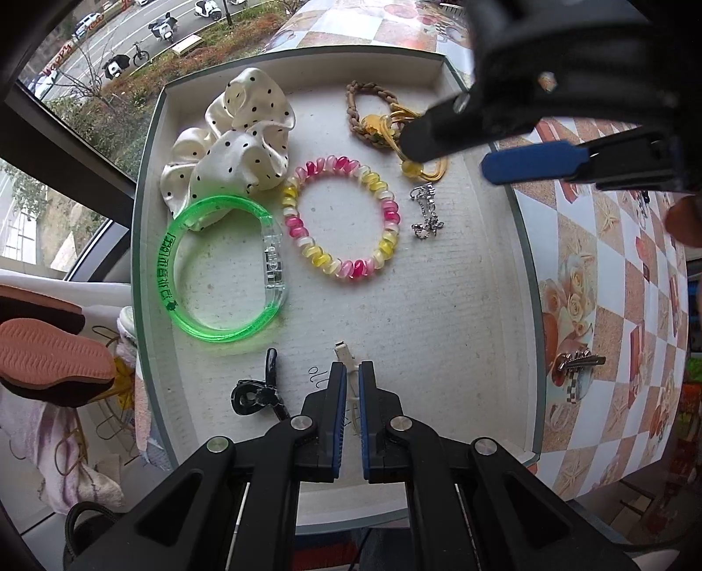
pixel x=198, y=156 camera depth: 12.5 centimetres
pixel x=481, y=142 camera depth: 6.8 centimetres
pixel x=263, y=222 camera depth: 12.5 centimetres
pixel x=460, y=135 camera depth: 6.9 centimetres
pixel x=221, y=321 camera depth: 13.8 centimetres
pixel x=431, y=182 camera depth: 15.5 centimetres
